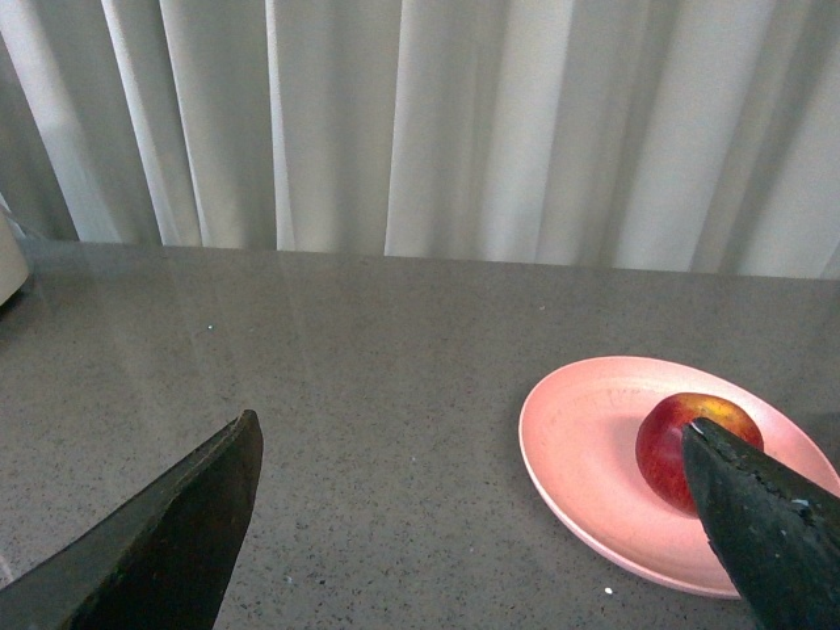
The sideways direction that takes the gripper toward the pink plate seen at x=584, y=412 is right.
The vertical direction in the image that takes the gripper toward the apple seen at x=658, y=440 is down.
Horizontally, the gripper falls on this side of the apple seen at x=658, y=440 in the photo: left
